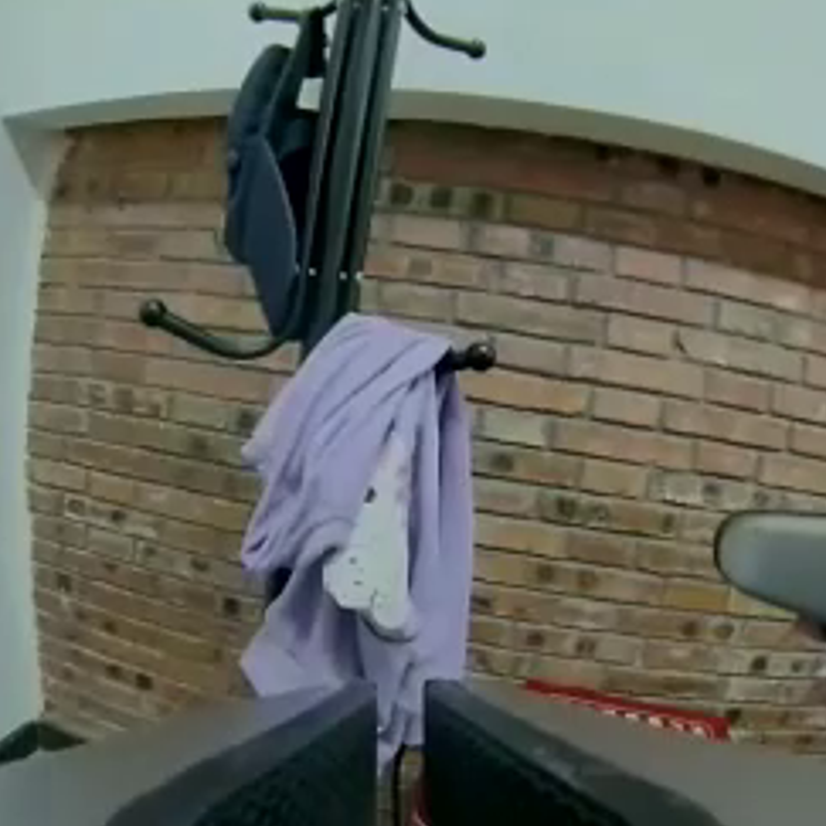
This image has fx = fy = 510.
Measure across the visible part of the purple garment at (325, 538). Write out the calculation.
Physical size ≈ 17.4 cm
Edge pixels: (246, 538), (470, 538)
Apparent size = 470 - 246 = 224 px
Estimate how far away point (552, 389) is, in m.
0.785
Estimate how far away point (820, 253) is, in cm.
68.4
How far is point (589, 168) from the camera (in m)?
0.737
